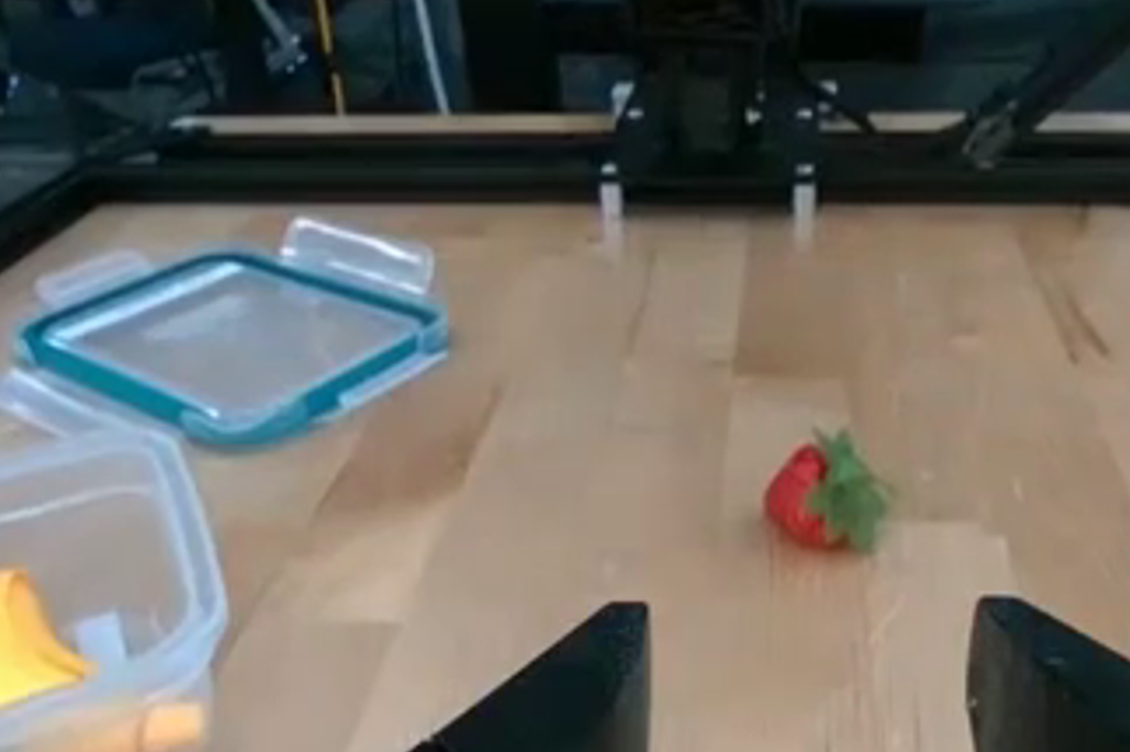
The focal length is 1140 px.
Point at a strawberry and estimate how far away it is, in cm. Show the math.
Location: (827, 491)
Opposite edges: (790, 458), (872, 539)
Span in the image = √((872 - 790)² + (539 - 458)²) = 115 px
True span ≈ 3.7 cm
Depth = focal length × true span / span in the image = 1140 × 3.7 / 115 = 36.7 cm
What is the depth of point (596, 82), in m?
0.963
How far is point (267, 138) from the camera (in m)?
0.713
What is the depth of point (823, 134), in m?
0.654
